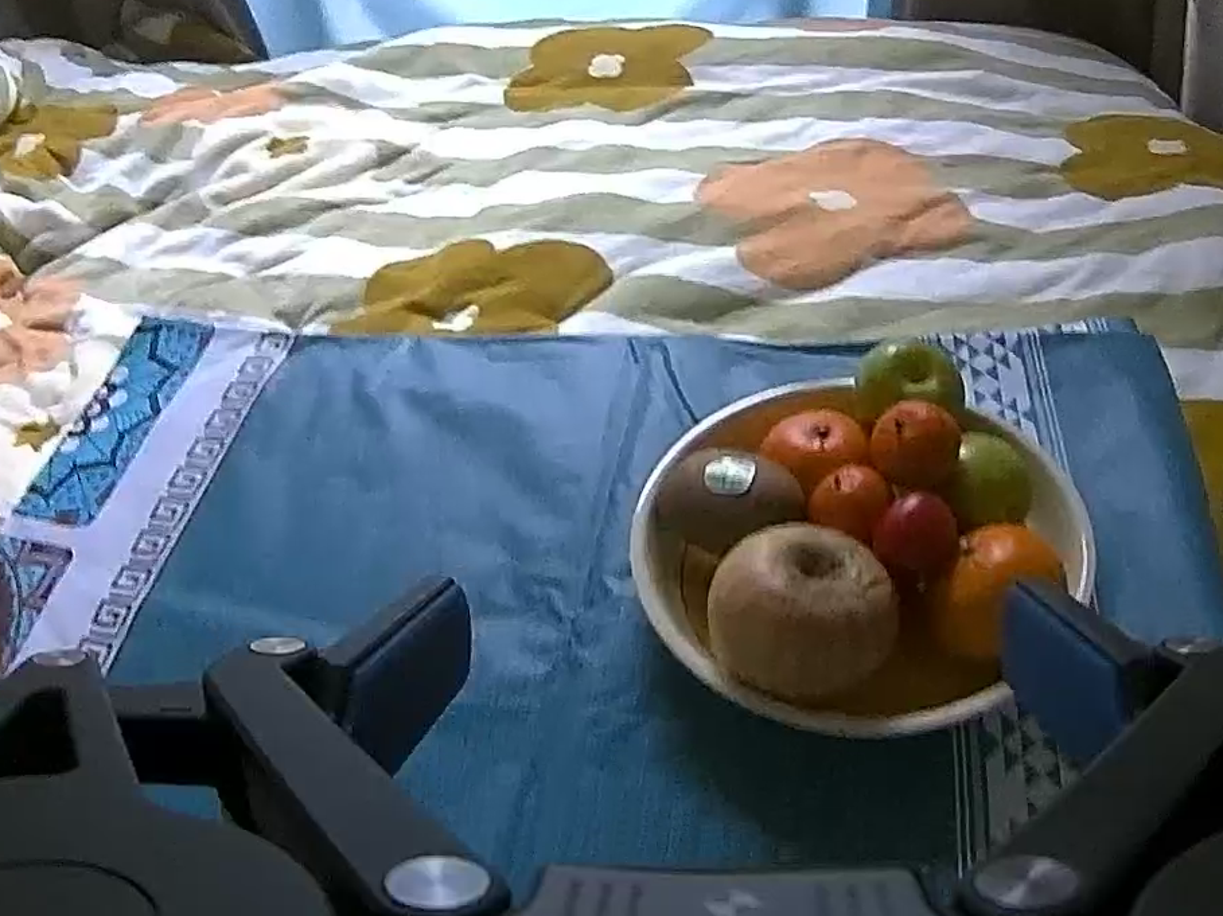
**If the red fruit seen at (918,530) and the kiwi seen at (725,490) traded places, would the red fruit seen at (918,530) then be on the right or left of the kiwi seen at (725,490) in the photo?**
left

**For the shortest reach from an image edge to the red fruit seen at (918,530), should the arm enter from the left or right edge?**
right

**Suppose a robot must pull the brown pear-like fruit seen at (803,592), not push it, so it ends up further off-centre in the image. Which side of the brown pear-like fruit seen at (803,592) should the gripper hold, right or left?**
right

